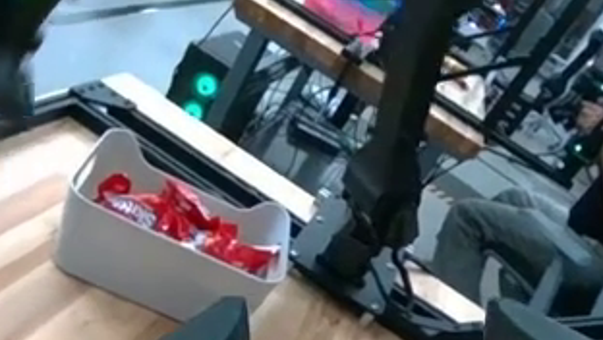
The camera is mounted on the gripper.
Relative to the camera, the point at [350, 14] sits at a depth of 197.0 centimetres.
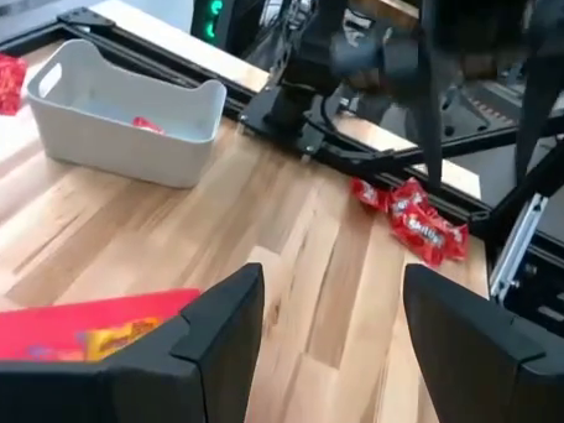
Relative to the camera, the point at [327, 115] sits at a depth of 63.5 centimetres.
